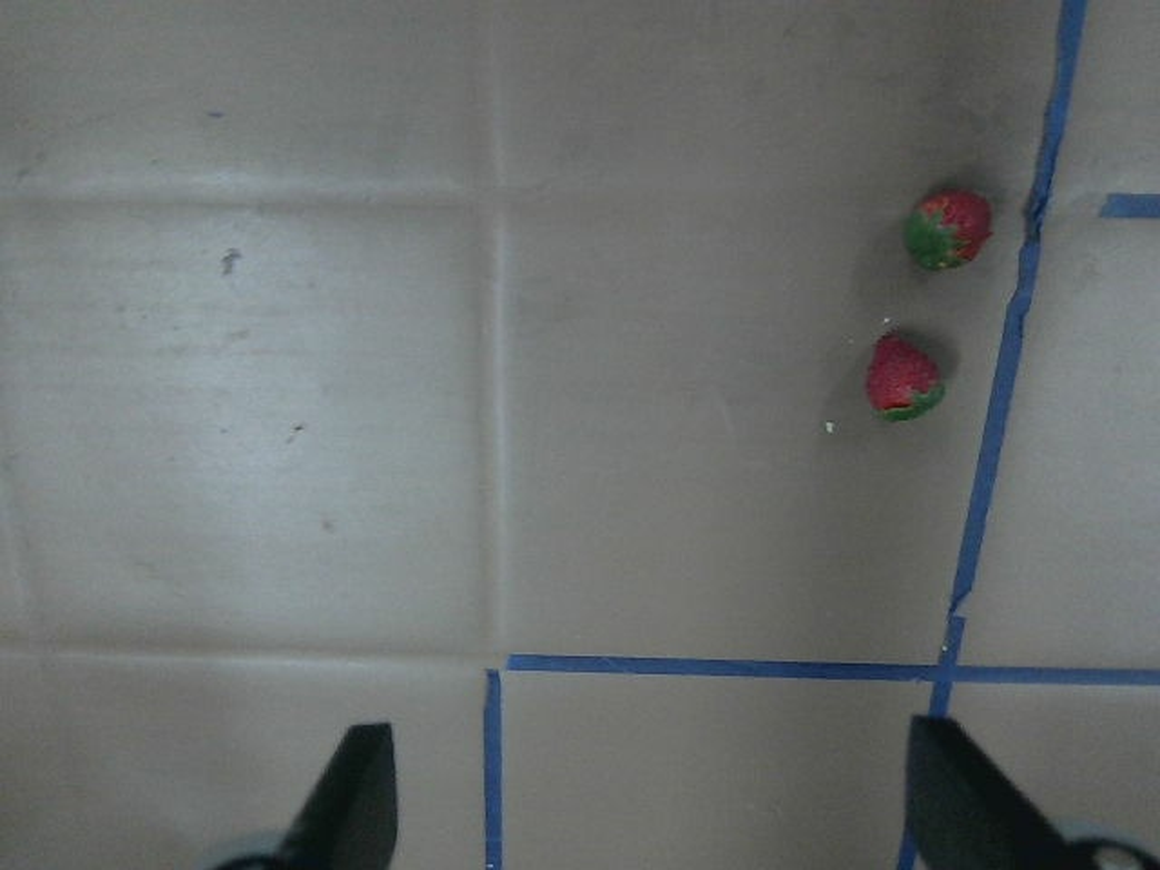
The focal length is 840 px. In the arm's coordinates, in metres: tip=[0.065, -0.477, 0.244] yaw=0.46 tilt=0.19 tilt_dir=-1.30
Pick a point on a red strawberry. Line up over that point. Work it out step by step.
Red strawberry: at (903, 388)
Going straight down, the gripper lands at: (628, 414)
Offset right in the picture: about 0.118 m
Offset up in the picture: about 0.017 m
Picture right, in the arm's axes = (cos(yaw), sin(yaw)) = (cos(0.46), sin(0.46)) = (0.896, 0.444)
Picture up, in the arm's axes = (-sin(yaw), cos(yaw)) = (-0.444, 0.896)
Move = offset right * picture right + offset up * picture up = 0.118 * (0.896, 0.444) + 0.017 * (-0.444, 0.896) = (0.098, 0.068) m
Target = tip + move = (0.065, -0.477) + (0.098, 0.068) = (0.163, -0.409) m
Length of the move = sqrt(0.098^2 + 0.068^2) = 0.119 m
Lined up before moving (within 0.02 m)? 0.119 >= 0.02, so no
